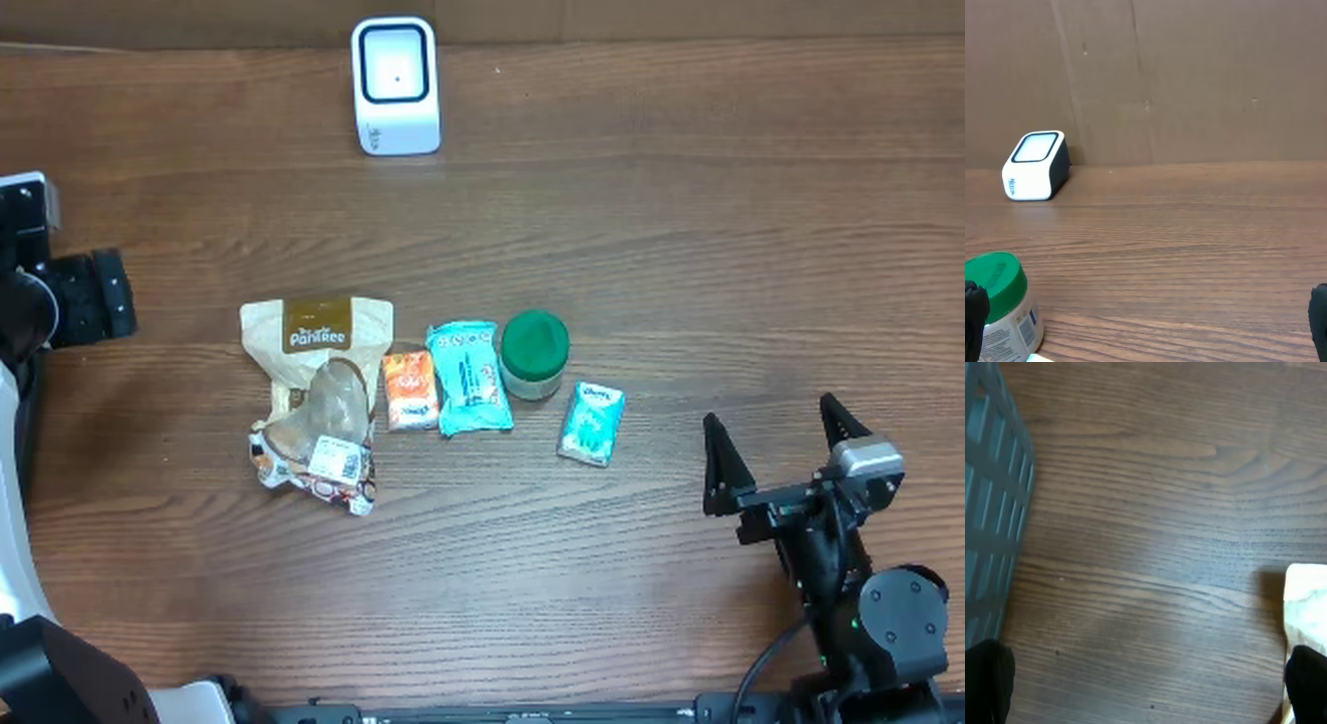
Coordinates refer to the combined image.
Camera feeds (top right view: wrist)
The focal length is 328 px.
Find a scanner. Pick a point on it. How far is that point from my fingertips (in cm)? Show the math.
Where the fingertips would meet: pixel (1153, 299), depth ≈ 9.5 cm
Scanner: pixel (1036, 165), depth ≈ 54.8 cm
Forward = object depth - fingertip depth = 54.8 - 9.5 = 45.3 cm
Right of the fingertips ≈ -19.7 cm
Down from the fingertips ≈ -5.8 cm
Total distance = √(forward² + right² + down²) = √(45.3² + (-19.7)² + (-5.8)²) = 49.7 cm
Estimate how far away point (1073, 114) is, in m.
0.648
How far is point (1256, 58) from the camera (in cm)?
52.9
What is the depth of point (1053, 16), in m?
0.570
